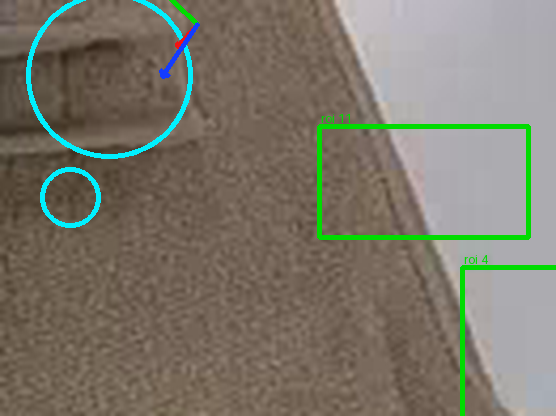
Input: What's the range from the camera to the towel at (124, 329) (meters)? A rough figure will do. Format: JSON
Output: {"value_m": 0.24}
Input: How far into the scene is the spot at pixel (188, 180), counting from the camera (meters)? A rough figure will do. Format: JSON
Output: {"value_m": 0.25}
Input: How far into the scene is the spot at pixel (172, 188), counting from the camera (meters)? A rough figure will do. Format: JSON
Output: {"value_m": 0.25}
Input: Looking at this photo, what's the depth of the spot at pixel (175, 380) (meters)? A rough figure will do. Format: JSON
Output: {"value_m": 0.24}
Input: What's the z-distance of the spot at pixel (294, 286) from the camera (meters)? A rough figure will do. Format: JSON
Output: {"value_m": 0.26}
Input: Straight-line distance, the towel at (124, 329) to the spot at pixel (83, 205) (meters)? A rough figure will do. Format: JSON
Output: {"value_m": 0.03}
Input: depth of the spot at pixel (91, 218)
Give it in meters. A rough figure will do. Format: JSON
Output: {"value_m": 0.24}
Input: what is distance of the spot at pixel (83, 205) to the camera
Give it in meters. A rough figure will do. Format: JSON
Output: {"value_m": 0.24}
